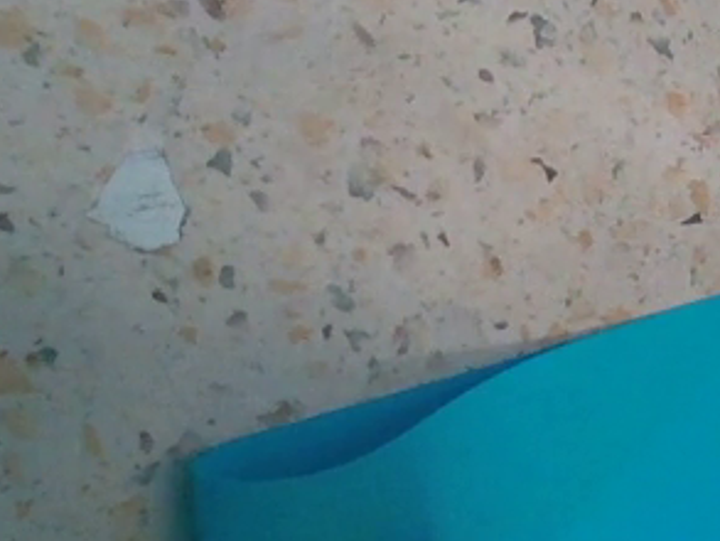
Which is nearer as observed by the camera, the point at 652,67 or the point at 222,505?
the point at 222,505

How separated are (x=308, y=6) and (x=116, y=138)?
2.3cm

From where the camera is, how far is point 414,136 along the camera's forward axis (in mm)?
97

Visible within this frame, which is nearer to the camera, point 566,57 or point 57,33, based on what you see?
point 57,33

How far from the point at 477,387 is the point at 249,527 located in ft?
0.088

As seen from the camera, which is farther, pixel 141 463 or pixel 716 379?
pixel 716 379

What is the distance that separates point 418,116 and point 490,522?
1.63 inches

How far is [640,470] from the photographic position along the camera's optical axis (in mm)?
104

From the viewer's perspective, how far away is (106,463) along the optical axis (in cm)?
8.4

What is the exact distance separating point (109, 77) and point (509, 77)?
4.1 cm

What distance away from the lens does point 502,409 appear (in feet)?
0.319

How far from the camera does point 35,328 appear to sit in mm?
82

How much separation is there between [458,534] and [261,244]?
0.112ft

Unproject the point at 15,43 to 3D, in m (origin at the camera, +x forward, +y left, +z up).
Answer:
(0.082, 0.029, 0.019)

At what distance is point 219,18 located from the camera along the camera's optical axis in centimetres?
8.9

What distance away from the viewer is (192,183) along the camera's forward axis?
88mm

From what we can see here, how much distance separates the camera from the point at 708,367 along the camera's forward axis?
0.109 m

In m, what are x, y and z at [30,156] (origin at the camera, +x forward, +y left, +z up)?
(0.082, 0.027, 0.010)

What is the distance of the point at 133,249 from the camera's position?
85mm

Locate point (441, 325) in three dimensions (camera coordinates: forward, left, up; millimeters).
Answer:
(97, -8, -6)
